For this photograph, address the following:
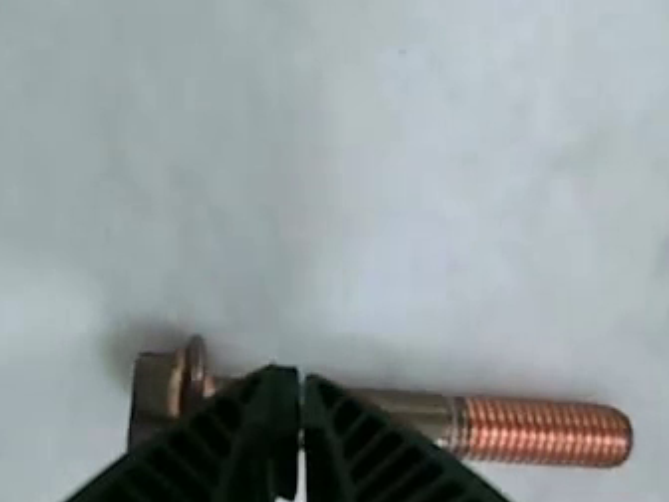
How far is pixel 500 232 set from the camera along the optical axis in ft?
0.45

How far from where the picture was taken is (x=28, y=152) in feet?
0.42

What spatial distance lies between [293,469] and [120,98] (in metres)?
0.06

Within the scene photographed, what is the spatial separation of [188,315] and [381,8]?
0.05 meters

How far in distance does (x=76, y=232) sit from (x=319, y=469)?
0.05 m

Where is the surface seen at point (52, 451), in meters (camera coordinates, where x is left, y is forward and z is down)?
(0.044, 0.140, 0.031)

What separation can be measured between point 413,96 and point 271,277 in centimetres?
3.4

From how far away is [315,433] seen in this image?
11.9 centimetres

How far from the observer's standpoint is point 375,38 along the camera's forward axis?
12.8 centimetres

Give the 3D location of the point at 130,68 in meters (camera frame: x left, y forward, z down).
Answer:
(0.029, 0.127, -0.026)

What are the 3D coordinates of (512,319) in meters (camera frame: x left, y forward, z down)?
(-0.028, 0.139, 0.011)

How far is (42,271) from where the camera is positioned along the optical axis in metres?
0.13

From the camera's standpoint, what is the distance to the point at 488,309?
0.14 m

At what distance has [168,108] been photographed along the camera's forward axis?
129mm

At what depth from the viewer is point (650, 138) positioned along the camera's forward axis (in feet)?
0.44

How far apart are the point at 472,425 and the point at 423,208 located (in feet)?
0.11

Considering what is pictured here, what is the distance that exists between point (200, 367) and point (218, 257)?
17mm

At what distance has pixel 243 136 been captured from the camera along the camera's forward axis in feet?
0.43
